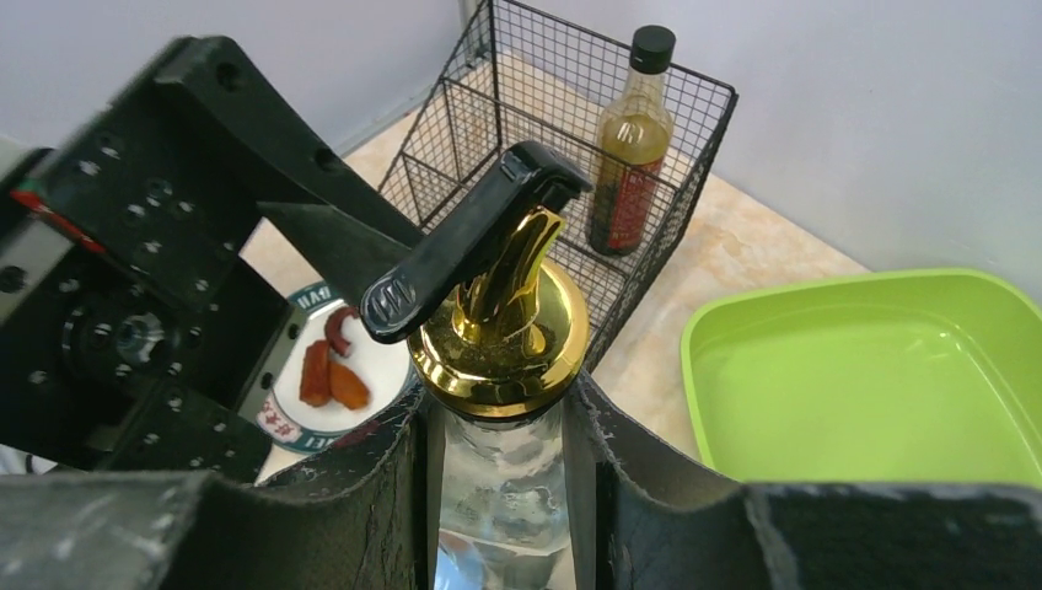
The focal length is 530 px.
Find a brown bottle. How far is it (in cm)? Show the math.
Pixel: (634, 125)
Edges: (598, 137), (669, 144)
Size in the image = √((669 − 598)² + (144 − 137)²) = 71 px
Physical size ≈ 6.1 cm
Distance = focal length × physical size ÷ size in the image = 530 × 6.1 ÷ 71 = 45.5 cm
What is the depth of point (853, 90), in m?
0.511
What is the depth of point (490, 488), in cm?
14.0
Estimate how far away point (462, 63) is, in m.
0.857
